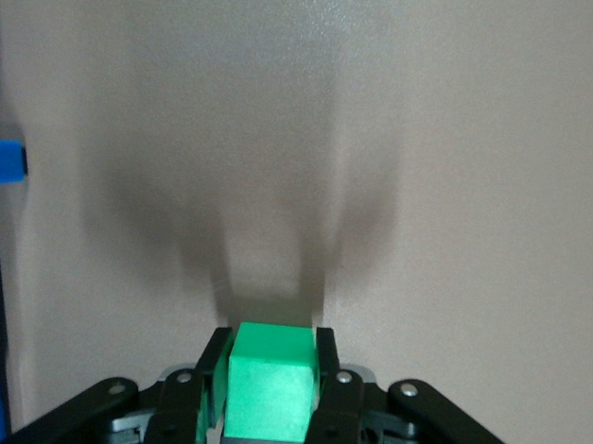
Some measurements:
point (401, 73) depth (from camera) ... 16 cm
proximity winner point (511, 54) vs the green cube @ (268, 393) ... the green cube @ (268, 393)
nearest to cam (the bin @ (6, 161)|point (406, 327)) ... the bin @ (6, 161)
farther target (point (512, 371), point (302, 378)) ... point (512, 371)
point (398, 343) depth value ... 18 cm
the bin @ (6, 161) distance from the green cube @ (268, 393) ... 14 cm
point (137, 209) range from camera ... 17 cm
